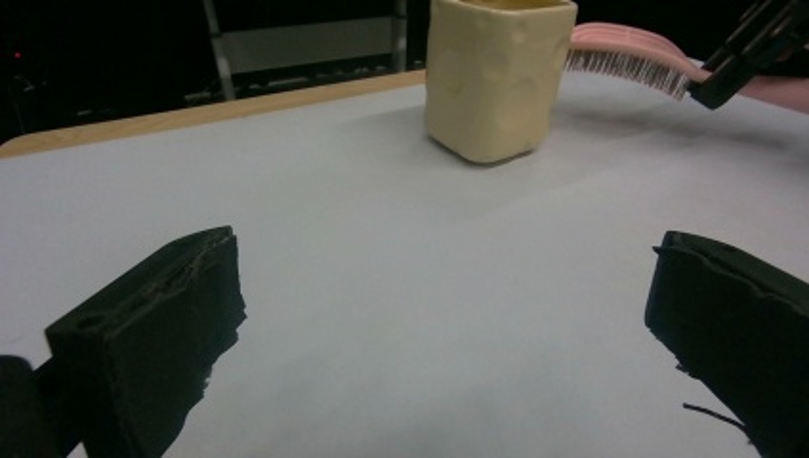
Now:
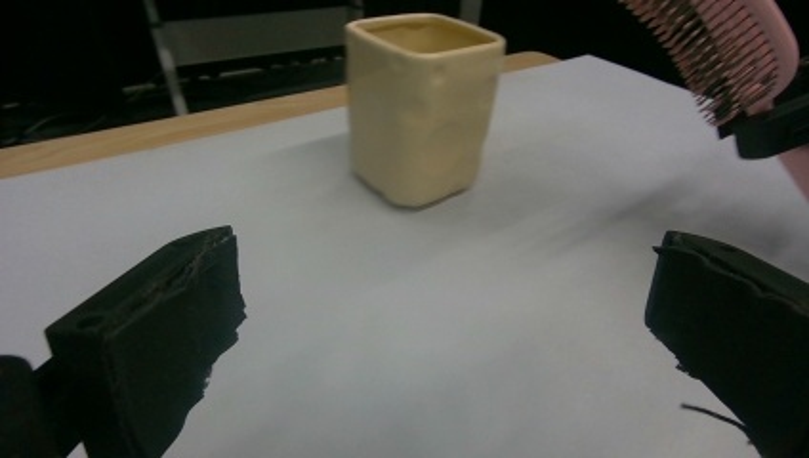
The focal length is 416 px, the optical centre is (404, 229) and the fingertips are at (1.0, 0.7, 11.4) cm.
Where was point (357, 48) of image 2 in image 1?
[444, 13]
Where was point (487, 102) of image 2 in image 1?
[559, 63]
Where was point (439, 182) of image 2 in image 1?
[513, 138]
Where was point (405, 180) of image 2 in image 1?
[482, 135]
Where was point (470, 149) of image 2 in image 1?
[541, 108]
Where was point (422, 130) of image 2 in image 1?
[501, 85]
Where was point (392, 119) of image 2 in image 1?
[474, 75]
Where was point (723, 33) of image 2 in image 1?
out of view
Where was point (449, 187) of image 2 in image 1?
[520, 146]
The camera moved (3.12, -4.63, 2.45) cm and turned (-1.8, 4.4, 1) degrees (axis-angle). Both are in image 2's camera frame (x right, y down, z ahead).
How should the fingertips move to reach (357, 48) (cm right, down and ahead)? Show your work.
Match in image 1: (444, 13)
Lens distortion: small
With the camera's turn undone = (444, 13) rotated by (1.8, -4.4, -1) degrees = (408, -3)
Parallax in x = 408 - 357 = 51 px
Pixels from centre = 408 - 404 = 4 px
Depth = (focal length * move right - pixels from centre * move ahead) / parallax = (416 * 3.12 - 4 * 2.45) / 51 = (1297.92 - 9.8) / 51 = 1288.12 / 51 = 25.3 cm
Right of the camera = (x - centre x) * depth / focal length = (357 - 404) * 25.3 / 416 = -2.9 cm
Down from the camera = (y - centre y) * depth / focal length = (48 - 229) * 25.3 / 416 = -11.0 cm
From the fingertips = (right, down, depth) - fingertips = (-2.9, -11.0, 25.3) - (1.0, 0.7, 11.4) = (-3.9, -11.7, 13.9) cm
Would the fingertips close on that exact spot? no
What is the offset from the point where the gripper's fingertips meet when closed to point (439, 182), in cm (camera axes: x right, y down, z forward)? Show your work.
Match in image 1: (513, 138)
Lens distortion: small
With the camera's turn undone = (513, 138) rotated by (1.8, -4.4, -1) degrees = (478, 124)
Parallax in y = 124 - 182 = -58 px
Pixels from centre = 124 - 229 = -105 px
Depth = (focal length * move down - pixels from centre * move ahead) / parallax = (416 * (-4.63) - (-105) * 2.45) / (-58) = (-1926.08 - (-257.25)) / (-58) = -1668.83 / (-58) = 28.8 cm
Right of the camera = (x - centre x) * depth / focal length = (439 - 404) * 28.8 / 416 = 2.4 cm
Down from the camera = (y - centre y) * depth / focal length = (182 - 229) * 28.8 / 416 = -3.3 cm
From the fingertips = (right, down, depth) - fingertips = (2.4, -3.3, 28.8) - (1.0, 0.7, 11.4) = (1.4, -4.0, 17.4) cm
Would the fingertips close on that exact spot? no
